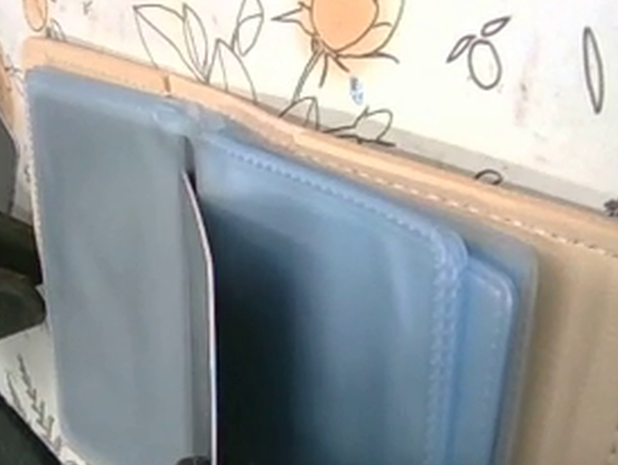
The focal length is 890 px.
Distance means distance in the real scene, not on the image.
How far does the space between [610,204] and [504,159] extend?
0.048 feet

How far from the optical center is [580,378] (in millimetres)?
104

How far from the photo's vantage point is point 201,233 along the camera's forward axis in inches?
5.71

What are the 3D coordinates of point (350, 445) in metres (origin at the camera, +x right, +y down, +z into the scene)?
(0.006, 0.032, 0.130)

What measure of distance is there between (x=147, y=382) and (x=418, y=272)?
0.09 metres

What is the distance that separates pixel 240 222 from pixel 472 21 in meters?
0.05

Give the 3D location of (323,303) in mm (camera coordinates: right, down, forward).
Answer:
(2, 10, 129)

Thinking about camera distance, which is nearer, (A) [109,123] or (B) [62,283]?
(A) [109,123]

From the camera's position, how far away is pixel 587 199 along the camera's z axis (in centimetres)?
10.3

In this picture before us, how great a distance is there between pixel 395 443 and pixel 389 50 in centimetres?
5.3

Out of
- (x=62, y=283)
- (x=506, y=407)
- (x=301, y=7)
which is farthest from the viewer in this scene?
(x=62, y=283)

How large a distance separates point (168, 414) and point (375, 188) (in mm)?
77

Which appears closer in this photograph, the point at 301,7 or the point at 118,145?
the point at 301,7

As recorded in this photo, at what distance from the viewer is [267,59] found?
0.466 ft

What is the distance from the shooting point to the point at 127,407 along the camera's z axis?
7.46 inches

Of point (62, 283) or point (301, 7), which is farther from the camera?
point (62, 283)

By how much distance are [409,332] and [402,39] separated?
3.8cm

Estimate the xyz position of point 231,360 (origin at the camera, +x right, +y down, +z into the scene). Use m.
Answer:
(-0.014, 0.022, 0.153)

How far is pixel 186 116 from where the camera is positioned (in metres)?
0.15

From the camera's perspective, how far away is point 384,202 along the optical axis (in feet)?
0.38

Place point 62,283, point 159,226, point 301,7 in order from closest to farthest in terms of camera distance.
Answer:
point 301,7
point 159,226
point 62,283

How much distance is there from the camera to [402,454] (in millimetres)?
121

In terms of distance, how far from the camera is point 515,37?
106mm
